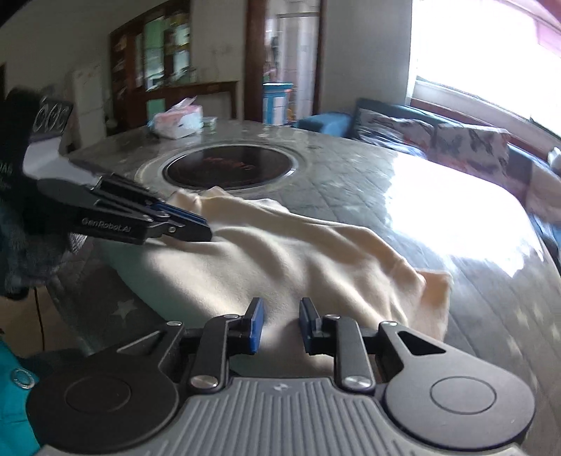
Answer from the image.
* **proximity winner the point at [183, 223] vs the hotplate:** The point at [183, 223]
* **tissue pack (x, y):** [178, 121]
